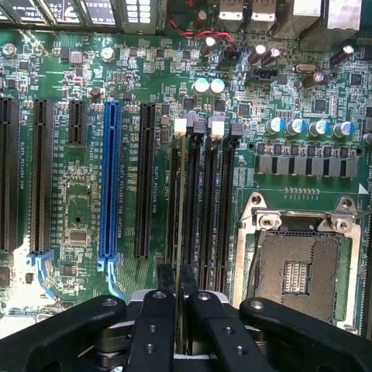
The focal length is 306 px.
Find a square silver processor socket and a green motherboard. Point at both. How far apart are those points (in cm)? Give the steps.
Square silver processor socket: at (297, 271), depth ≈ 18.5 cm
Green motherboard: at (135, 77), depth ≈ 18.0 cm
Offset in the image plane ≈ 15.2 cm
Depth offset = 18.5 - 18.0 = 0.5 cm
Total distance = √(offset in the image plane² + depth offset²) = √(15.2² + 0.5²) = 15.2 cm
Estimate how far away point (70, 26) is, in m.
0.174
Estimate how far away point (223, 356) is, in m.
0.073
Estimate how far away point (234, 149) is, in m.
0.176
